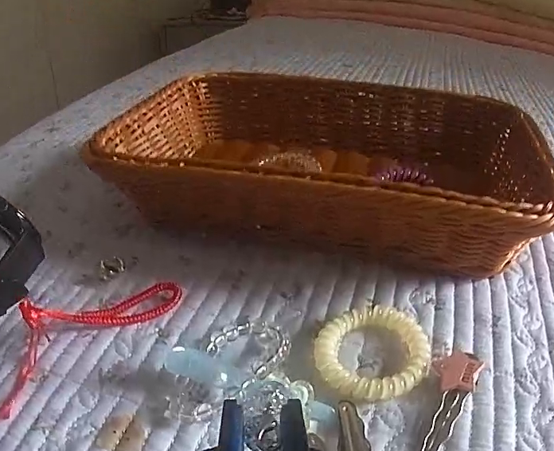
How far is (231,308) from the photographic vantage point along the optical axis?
25.6 cm

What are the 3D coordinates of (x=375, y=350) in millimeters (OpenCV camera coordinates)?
(48, 59, 228)

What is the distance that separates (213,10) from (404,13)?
103.1 centimetres

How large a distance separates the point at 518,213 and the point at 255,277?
146 millimetres

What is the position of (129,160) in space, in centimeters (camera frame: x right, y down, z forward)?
(-8.3, -3.8, 26.9)

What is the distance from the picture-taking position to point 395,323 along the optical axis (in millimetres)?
232

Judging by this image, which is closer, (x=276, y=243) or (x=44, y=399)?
(x=44, y=399)

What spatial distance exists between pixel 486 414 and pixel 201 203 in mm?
188

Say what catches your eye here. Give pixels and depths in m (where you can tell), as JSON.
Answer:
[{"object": "pink star hair clip", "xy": [447, 396], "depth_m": 0.197}, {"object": "metal clip", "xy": [356, 440], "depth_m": 0.184}, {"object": "yellow coil hair tie", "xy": [372, 358]}, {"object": "wicker basket", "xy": [423, 229], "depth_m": 0.245}, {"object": "small silver chain", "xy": [265, 440]}]

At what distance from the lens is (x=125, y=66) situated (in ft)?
5.498

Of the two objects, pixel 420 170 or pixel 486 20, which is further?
pixel 486 20

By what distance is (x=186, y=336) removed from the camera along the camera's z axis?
23.7 cm

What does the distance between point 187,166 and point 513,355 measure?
194mm

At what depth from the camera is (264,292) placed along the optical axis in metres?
0.267

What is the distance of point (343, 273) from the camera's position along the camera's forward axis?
0.277 m

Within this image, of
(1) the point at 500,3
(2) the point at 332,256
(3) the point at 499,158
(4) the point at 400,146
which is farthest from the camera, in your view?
(1) the point at 500,3

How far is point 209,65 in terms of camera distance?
71.9cm

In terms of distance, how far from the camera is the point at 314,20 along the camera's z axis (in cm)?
111.7
